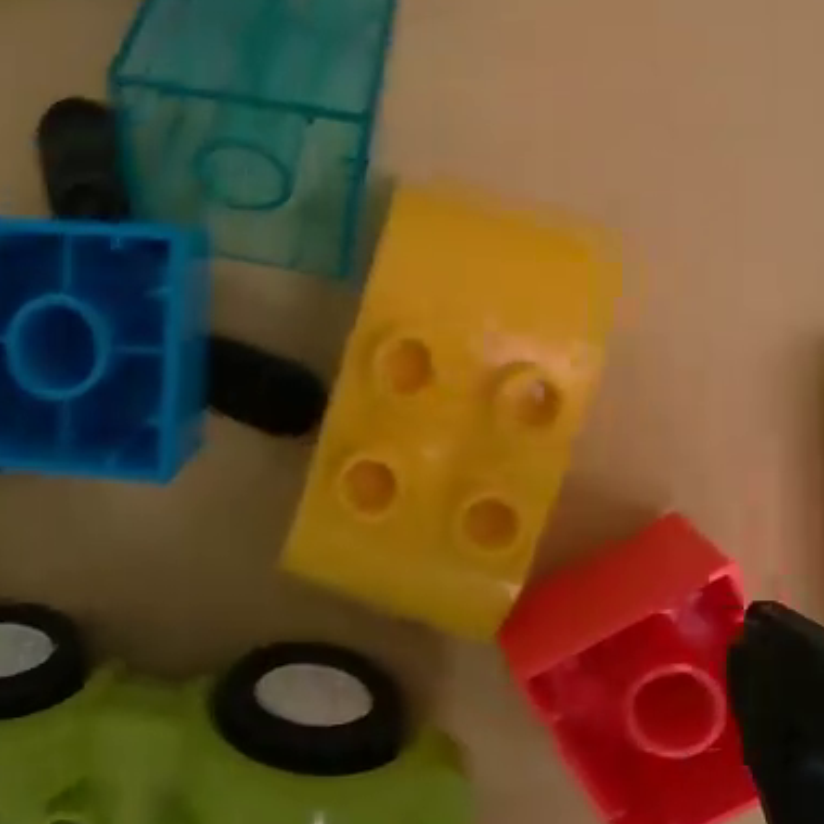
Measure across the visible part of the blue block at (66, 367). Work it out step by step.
Real size ≈ 3.2 cm
Edges: (62, 474), (72, 221)
Size in pixels = √((72 − 62)² + (474 − 221)²) = 253 px
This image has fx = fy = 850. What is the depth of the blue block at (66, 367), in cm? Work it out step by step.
Distance from the camera = focal length × real size / size in pixels = 850 × 3.2 / 253 = 10.8 cm
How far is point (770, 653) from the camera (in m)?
0.09
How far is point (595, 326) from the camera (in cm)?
11.0
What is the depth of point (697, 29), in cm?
12.0
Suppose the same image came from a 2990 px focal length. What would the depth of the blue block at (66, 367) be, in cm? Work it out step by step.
Distance from the camera = focal length × real size / size in pixels = 2990 × 3.2 / 253 = 37.8 cm
